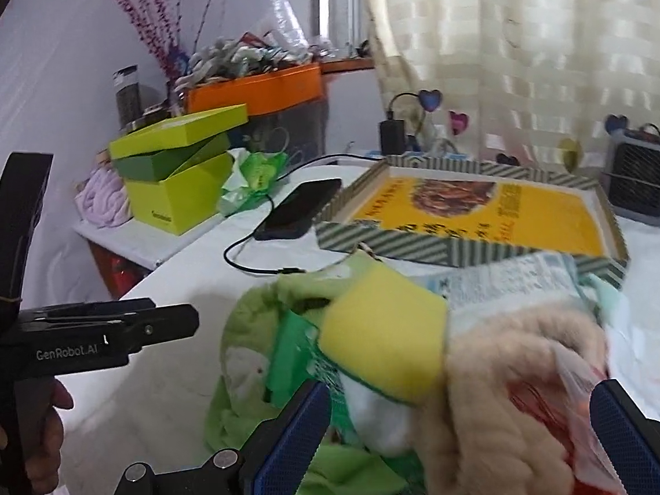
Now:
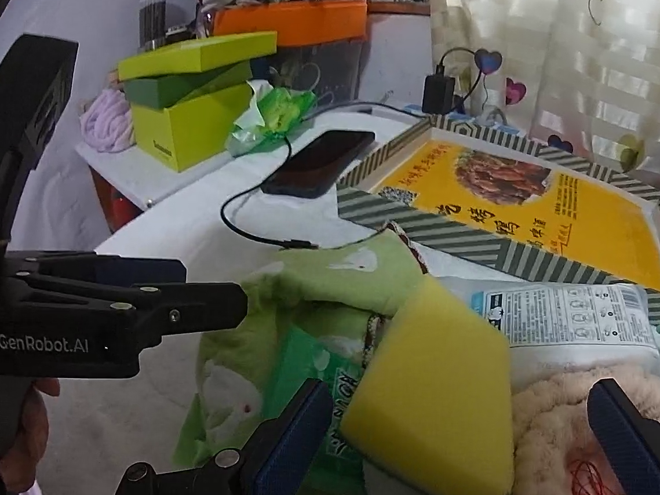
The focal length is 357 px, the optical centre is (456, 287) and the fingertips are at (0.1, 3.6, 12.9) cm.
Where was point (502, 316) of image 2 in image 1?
[449, 292]
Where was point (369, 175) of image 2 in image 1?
[340, 211]
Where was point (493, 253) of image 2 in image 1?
[443, 251]
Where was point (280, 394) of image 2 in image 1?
[282, 359]
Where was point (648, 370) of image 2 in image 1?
[567, 306]
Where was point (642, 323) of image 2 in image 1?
[562, 275]
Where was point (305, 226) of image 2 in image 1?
[294, 259]
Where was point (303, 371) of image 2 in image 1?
[299, 341]
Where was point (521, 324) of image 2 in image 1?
[463, 294]
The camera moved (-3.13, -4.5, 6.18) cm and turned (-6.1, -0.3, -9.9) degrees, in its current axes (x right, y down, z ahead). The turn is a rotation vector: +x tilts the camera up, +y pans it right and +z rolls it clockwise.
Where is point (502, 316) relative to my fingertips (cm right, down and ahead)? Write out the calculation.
Match in image 1: (449, 292)
Lens distortion: small
Corrected for the turn = (449, 292) rotated by (6.1, 0.3, 9.9) degrees = (453, 253)
Disparity in y = 253 - 316 = -63 px
Pixels from centre = 253 - 287 = -34 px
Depth = (focal length * move down - pixels from centre * move ahead) / disparity = (357 * (-4.5) - (-34) * 6.18) / (-63) = (-1606.5 - (-210.12)) / (-63) = -1396.38 / (-63) = 22.2 cm
Right of the camera = (x - centre x) * depth / focal length = (502 - 456) * 22.2 / 357 = 2.9 cm
Down from the camera = (y - centre y) * depth / focal length = (316 - 287) * 22.2 / 357 = 1.8 cm
Offset = (right, down, depth) - fingertips = (2.9, 1.8, 22.2) - (0.1, 3.6, 12.9) = (2.8, -1.8, 9.3) cm
Between the fingers? no
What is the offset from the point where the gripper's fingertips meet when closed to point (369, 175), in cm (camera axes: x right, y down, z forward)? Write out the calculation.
Match in image 1: (340, 211)
Lens distortion: small
Corrected for the turn = (340, 211) rotated by (6.1, 0.3, 9.9) degrees = (357, 151)
Disparity in y = 151 - 175 = -24 px
Pixels from centre = 151 - 287 = -136 px
Depth = (focal length * move down - pixels from centre * move ahead) / disparity = (357 * (-4.5) - (-136) * 6.18) / (-24) = (-1606.5 - (-840.48)) / (-24) = -766.02 / (-24) = 31.9 cm
Right of the camera ≈ -8.1 cm
Down from the camera ≈ -10.6 cm
Offset = (right, down, depth) - fingertips = (-8.1, -10.6, 31.9) - (0.1, 3.6, 12.9) = (-8.2, -14.2, 19.0) cm
Between the fingers? no
